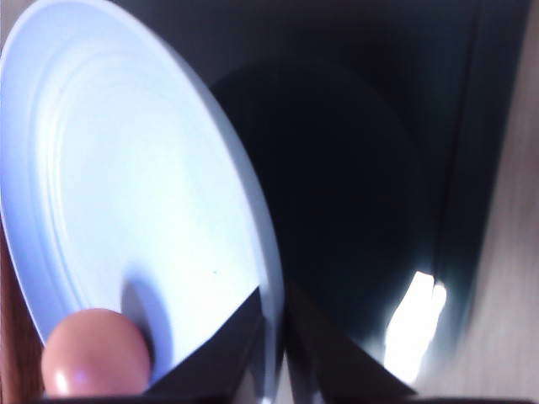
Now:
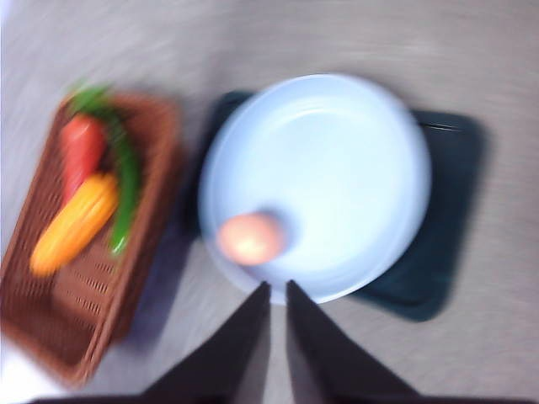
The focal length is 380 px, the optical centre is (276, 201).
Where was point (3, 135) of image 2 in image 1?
out of view
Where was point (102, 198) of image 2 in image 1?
out of view
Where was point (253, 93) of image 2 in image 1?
out of view
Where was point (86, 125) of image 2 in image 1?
out of view
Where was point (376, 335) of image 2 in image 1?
hidden
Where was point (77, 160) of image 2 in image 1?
out of view
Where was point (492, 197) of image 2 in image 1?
out of view
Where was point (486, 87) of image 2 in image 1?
out of view
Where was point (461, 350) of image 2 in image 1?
out of view
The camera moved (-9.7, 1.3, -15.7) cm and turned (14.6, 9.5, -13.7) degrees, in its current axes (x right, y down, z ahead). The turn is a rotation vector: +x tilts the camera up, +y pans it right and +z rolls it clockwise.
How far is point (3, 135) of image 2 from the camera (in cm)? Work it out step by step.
In image 1: out of view, so can't triangulate
Estimated depth ≈ 61.7 cm
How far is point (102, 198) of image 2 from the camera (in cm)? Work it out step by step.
In image 1: out of view, so can't triangulate
Estimated depth ≈ 41.0 cm
